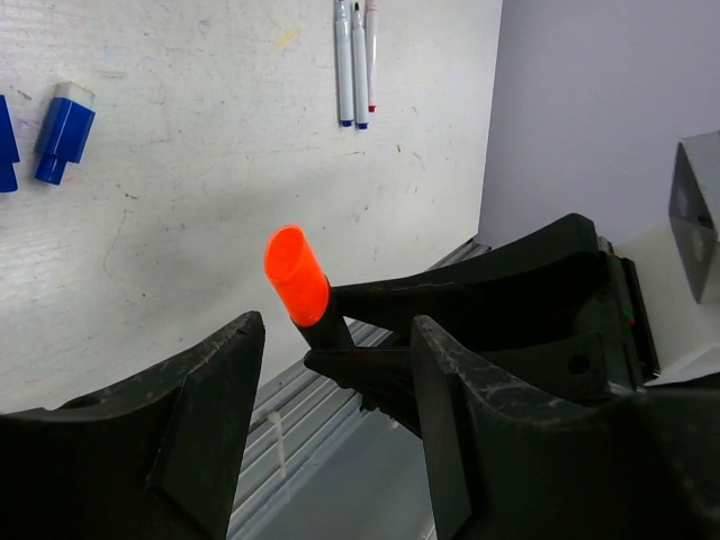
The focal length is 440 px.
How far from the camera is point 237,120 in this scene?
25.5 centimetres

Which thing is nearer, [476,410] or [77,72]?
[476,410]

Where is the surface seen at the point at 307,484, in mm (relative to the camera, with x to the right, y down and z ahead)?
(-42, 200, 419)

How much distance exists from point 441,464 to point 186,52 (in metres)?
0.22

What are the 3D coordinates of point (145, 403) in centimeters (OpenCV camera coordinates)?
(-3.5, 2.2, 7.4)

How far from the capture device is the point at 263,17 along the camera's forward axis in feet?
0.83

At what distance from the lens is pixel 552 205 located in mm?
664

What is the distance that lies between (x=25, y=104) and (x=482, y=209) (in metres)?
0.65

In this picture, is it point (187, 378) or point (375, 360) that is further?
point (375, 360)

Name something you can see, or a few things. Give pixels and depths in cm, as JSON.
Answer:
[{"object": "slatted metal strip", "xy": [295, 420], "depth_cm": 38.2}]

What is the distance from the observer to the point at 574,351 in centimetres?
14.8

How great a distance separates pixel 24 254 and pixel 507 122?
638 millimetres

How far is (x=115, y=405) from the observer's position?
7.3 cm

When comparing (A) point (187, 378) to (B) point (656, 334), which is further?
(B) point (656, 334)

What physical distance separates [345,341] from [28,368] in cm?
13.8

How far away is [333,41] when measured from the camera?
1.015ft

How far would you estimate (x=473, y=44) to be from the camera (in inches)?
20.45

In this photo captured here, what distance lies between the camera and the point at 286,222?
31.1cm
